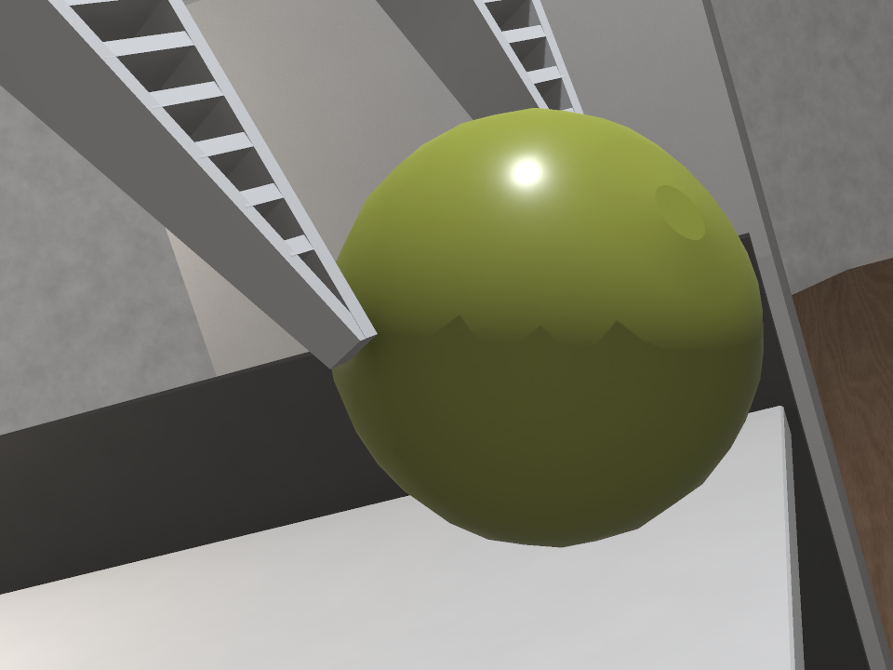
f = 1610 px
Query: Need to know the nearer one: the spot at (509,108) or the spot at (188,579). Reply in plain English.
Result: The spot at (509,108) is nearer the lens.
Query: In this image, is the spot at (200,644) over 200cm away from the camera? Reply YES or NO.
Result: NO
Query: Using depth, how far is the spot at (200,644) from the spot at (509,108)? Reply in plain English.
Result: Around 91.2cm.
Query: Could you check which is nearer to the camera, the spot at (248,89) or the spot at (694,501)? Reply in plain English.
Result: The spot at (694,501) is closer.
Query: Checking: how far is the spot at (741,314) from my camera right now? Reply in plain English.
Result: About 28.3cm from the camera.
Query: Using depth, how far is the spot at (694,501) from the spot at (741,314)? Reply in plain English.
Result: About 89.9cm, straight-line.
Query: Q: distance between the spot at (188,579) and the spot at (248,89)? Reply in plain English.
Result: Around 43.2cm.
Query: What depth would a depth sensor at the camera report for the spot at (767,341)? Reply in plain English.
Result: Close to 132.0cm.
